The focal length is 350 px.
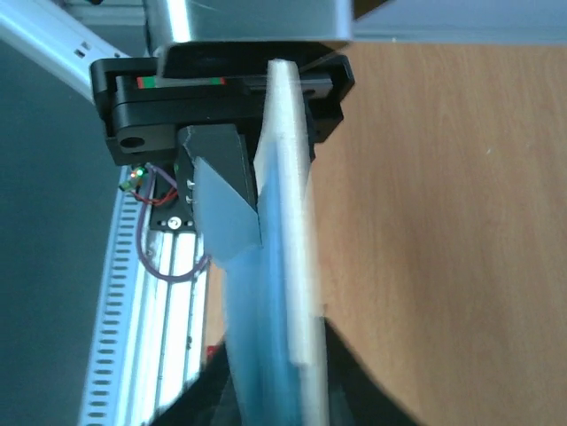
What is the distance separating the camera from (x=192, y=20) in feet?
0.26

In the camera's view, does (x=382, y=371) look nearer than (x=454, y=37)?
Yes

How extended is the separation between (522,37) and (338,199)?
1.487 ft

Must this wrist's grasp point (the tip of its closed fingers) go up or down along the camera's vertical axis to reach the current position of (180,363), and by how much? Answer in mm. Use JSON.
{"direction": "down", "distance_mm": 146}

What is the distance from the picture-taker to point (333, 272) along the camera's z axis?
443mm

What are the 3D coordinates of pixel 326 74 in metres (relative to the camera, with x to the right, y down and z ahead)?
(0.019, -0.056, 0.143)

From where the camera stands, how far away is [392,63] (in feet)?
1.82

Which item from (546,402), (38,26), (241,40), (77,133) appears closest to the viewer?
(241,40)

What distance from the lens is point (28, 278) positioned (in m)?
0.44

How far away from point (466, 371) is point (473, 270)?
122mm

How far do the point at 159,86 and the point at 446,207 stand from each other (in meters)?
0.45

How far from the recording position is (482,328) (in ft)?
1.38

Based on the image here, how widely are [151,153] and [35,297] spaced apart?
0.41 m

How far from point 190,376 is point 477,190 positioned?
513mm

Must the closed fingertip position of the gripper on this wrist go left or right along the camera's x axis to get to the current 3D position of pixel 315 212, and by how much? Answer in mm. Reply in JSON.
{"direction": "right", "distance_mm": 46}

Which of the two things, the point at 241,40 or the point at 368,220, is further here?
the point at 368,220

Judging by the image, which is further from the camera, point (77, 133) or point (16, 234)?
point (77, 133)

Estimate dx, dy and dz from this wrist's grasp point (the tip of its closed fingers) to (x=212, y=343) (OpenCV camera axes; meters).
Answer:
(-0.083, 0.126, 0.320)

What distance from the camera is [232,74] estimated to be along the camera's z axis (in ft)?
0.39

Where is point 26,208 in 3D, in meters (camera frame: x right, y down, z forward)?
(-0.346, -0.003, 0.468)

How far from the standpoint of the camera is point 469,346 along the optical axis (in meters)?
0.41

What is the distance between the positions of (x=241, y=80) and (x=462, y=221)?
431 millimetres

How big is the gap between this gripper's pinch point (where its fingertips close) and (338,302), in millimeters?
353

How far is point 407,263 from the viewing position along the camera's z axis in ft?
1.47

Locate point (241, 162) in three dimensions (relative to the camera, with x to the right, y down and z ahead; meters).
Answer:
(-0.014, -0.016, 0.119)

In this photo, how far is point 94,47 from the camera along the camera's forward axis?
1.064 ft

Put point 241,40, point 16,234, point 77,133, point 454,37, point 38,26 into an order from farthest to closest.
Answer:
point 454,37 → point 77,133 → point 16,234 → point 38,26 → point 241,40
